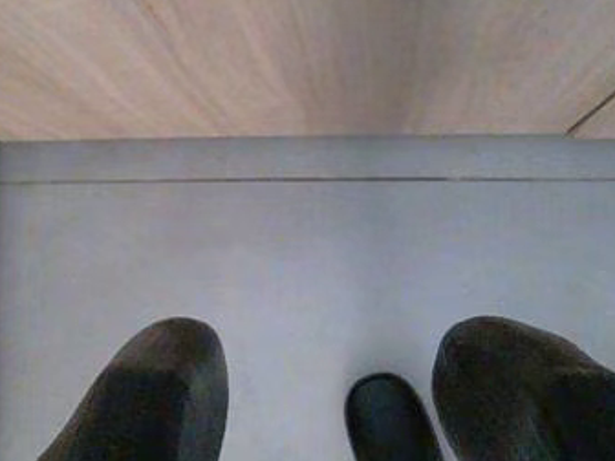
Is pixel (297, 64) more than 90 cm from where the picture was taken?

nope

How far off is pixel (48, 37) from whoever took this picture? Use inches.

15.5 in

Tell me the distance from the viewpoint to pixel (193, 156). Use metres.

0.674 m

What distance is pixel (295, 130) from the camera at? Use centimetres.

61.5 cm

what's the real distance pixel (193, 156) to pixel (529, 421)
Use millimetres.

620 mm

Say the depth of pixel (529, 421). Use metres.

0.072 m

